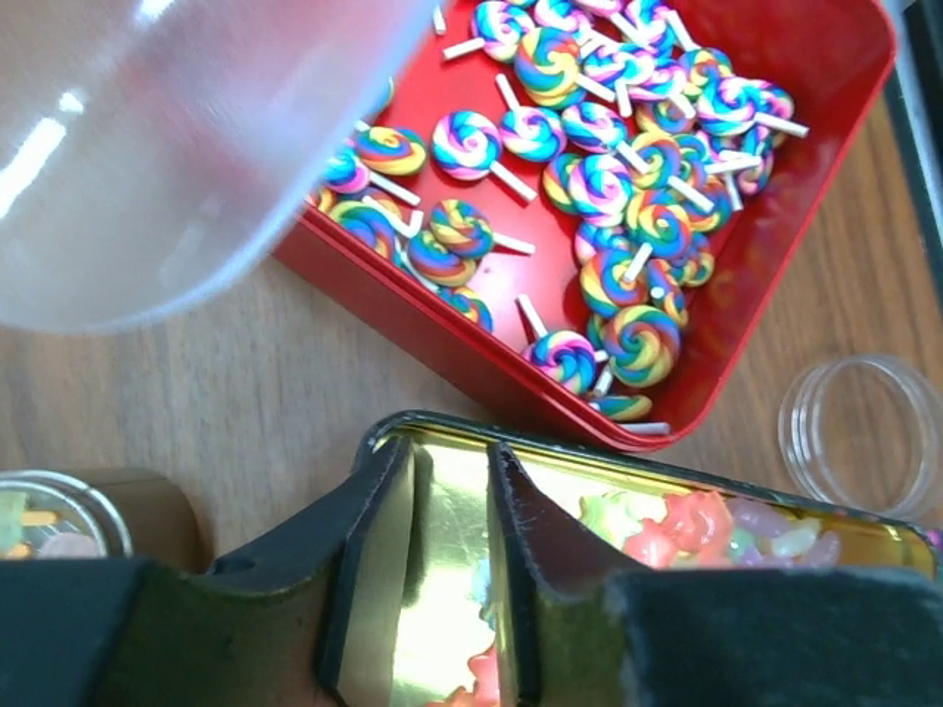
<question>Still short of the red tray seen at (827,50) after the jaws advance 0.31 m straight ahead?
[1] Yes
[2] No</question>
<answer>2</answer>
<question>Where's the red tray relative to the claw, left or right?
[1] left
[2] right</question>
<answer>2</answer>
